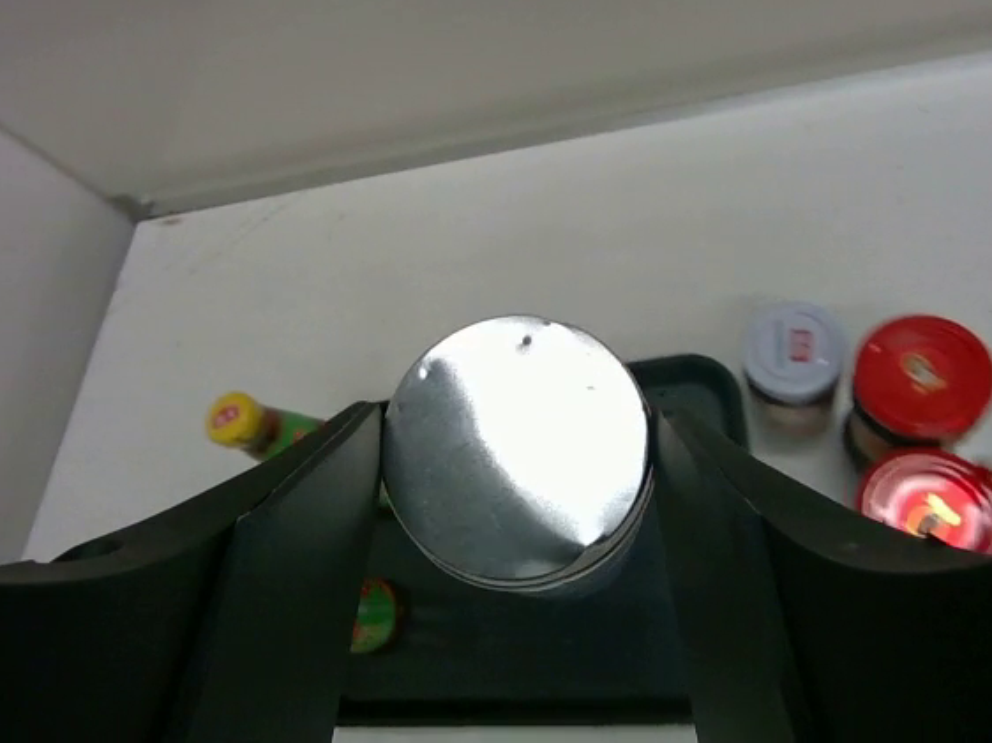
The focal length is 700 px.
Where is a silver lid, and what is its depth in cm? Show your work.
Pixel: (514, 426)
Opposite edges: (512, 316), (519, 588)
Span in pixels = sqrt((519 - 512)**2 + (588 - 316)**2) = 272 px
Physical span ~ 5.7 cm
Depth = focal length * physical span / span in pixels = 700 * 5.7 / 272 = 14.7 cm
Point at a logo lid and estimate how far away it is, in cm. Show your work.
Pixel: (922, 371)
Opposite edges: (918, 436), (933, 316)
Span in pixels = sqrt((933 - 918)**2 + (436 - 316)**2) = 121 px
Physical span ~ 6.4 cm
Depth = focal length * physical span / span in pixels = 700 * 6.4 / 121 = 37.0 cm
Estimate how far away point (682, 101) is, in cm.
64.4
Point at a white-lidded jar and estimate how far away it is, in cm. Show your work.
Pixel: (793, 341)
Opposite edges: (744, 368), (841, 368)
Span in pixels = 841 - 744 = 97 px
Physical span ~ 5.5 cm
Depth = focal length * physical span / span in pixels = 700 * 5.5 / 97 = 39.7 cm
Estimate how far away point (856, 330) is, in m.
0.503
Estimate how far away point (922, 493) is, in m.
0.325
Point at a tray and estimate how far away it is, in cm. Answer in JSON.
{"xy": [479, 655], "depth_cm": 49.6}
